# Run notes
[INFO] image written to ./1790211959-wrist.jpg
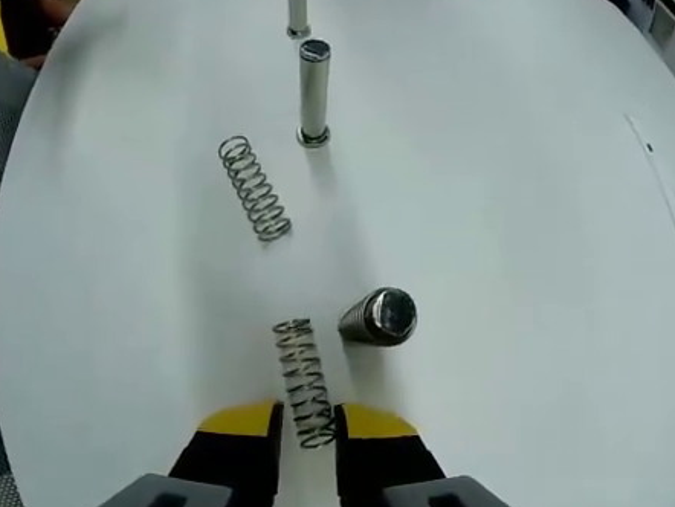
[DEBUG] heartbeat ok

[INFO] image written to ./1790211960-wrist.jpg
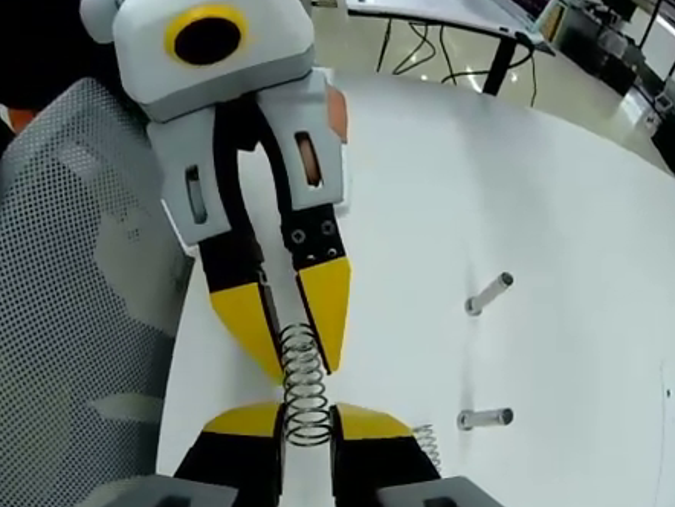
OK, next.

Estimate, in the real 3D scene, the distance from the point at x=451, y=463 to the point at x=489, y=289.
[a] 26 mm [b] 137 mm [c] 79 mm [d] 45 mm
b
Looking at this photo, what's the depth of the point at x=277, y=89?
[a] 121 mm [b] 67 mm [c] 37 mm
a
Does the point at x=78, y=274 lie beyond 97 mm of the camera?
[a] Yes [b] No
a
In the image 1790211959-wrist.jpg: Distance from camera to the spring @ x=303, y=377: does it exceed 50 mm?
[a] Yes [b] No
a
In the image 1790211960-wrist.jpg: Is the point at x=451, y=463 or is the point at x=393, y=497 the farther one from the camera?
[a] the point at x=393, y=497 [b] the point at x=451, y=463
b
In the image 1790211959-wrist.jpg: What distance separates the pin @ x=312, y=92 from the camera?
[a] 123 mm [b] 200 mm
a
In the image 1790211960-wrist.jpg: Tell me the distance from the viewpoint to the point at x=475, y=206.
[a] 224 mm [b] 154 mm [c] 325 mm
c
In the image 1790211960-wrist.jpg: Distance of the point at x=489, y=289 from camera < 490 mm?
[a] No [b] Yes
b
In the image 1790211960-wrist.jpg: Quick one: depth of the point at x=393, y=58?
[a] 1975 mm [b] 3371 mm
a
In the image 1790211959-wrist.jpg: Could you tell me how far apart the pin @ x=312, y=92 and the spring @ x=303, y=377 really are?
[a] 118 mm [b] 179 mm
a
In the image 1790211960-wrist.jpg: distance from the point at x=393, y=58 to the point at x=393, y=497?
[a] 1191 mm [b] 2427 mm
b
